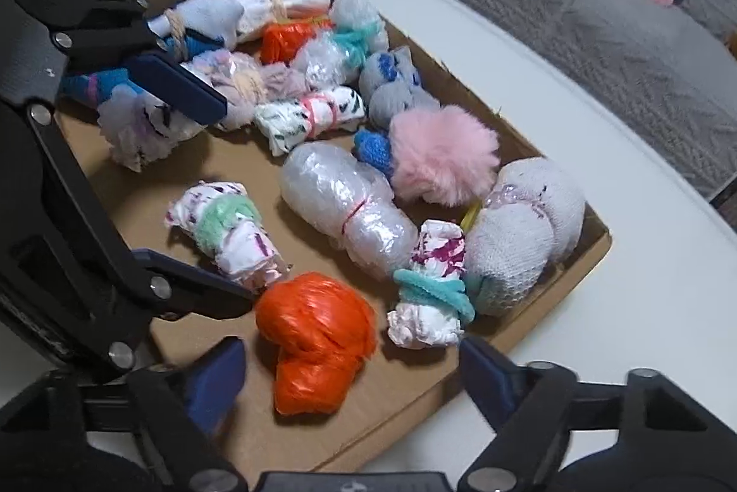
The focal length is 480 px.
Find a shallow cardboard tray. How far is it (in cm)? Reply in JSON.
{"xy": [402, 385], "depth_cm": 19.9}
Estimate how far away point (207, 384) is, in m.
0.103
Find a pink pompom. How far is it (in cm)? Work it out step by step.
Position in the image: (444, 153)
Endpoints: (393, 159), (496, 153)
Span in the image = √((496 - 393)² + (159 - 153)²) = 103 px
Physical span ≈ 5.1 cm
Distance from the camera = focal length × physical span / span in the image = 480 × 5.1 / 103 = 23.8 cm
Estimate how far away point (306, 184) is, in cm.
20.9
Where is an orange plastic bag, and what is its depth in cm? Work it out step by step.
Position in the image: (321, 325)
Endpoints: (305, 274), (336, 410)
Span in the image = √((336 - 305)² + (410 - 274)²) = 139 px
Physical span ≈ 5.2 cm
Distance from the camera = focal length × physical span / span in the image = 480 × 5.2 / 139 = 18.0 cm
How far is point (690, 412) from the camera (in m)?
0.067
